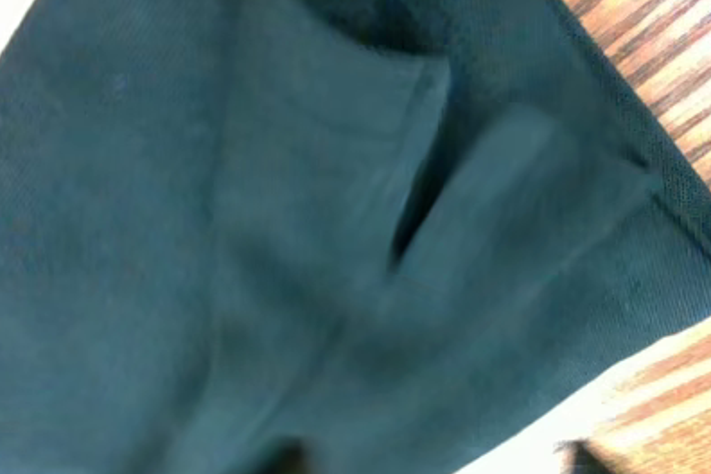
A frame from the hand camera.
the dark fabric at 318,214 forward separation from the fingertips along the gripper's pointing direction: 63 mm
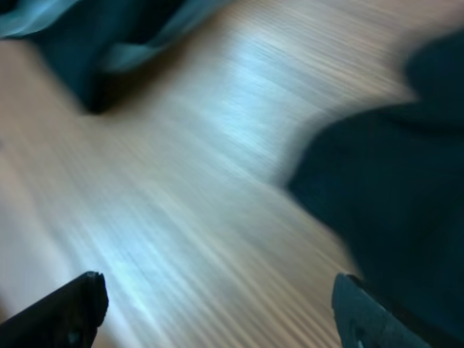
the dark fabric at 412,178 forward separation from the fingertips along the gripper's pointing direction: 100 mm
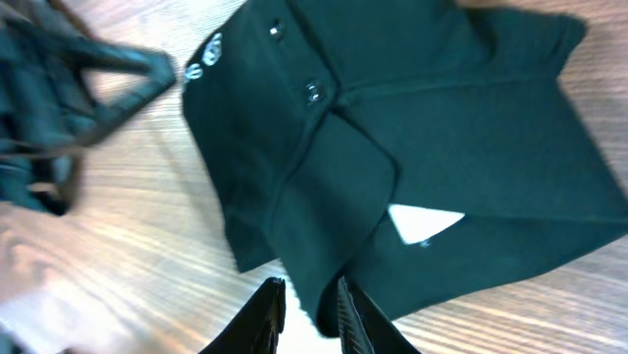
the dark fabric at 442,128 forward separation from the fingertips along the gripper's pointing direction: 75 mm
